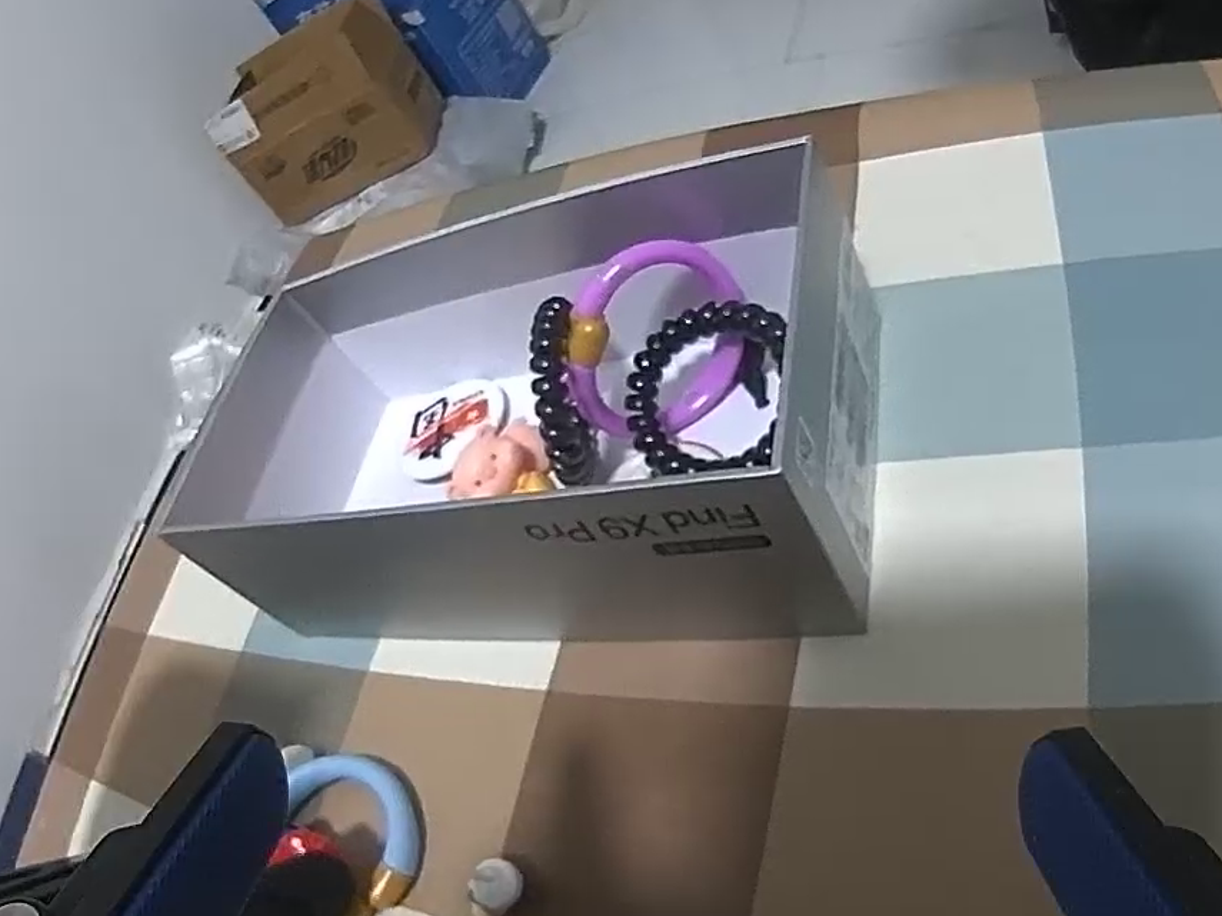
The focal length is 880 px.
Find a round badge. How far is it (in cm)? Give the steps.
Pixel: (438, 429)
Edge pixels: (403, 468), (492, 381)
Span in pixels = √((492 − 403)² + (468 − 381)²) = 124 px
Real span ≈ 4.0 cm
Depth = focal length × real span ÷ span in pixels = 880 × 4.0 ÷ 124 = 28.4 cm
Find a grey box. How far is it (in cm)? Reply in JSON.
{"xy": [716, 552], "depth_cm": 16.5}
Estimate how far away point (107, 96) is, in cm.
93.9
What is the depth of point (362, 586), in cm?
21.6
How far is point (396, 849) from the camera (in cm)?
19.4
